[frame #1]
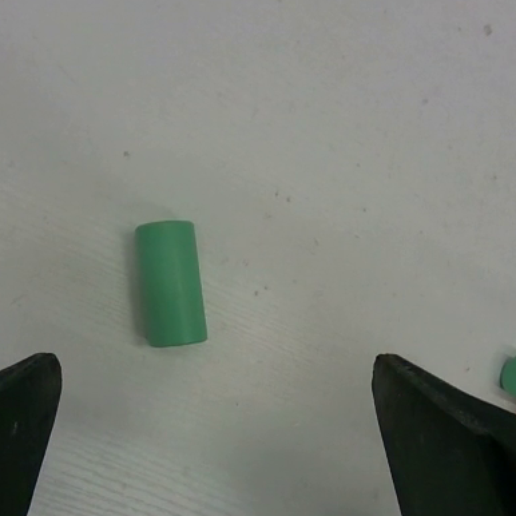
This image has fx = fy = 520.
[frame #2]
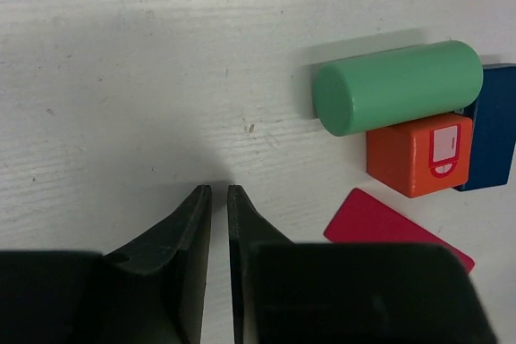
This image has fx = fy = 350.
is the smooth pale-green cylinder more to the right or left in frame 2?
Right.
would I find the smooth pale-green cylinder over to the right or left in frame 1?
Left.
